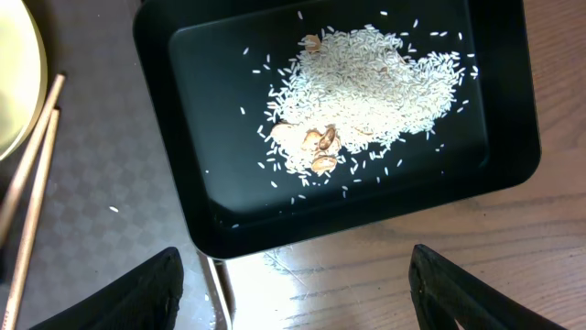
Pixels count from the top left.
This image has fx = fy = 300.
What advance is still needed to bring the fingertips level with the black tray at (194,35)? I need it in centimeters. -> 18.1
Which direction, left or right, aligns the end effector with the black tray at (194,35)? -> left
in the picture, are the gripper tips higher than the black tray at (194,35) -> no
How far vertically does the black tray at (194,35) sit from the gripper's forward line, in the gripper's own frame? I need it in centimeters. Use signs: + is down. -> -6.6
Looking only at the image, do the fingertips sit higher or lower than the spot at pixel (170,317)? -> higher
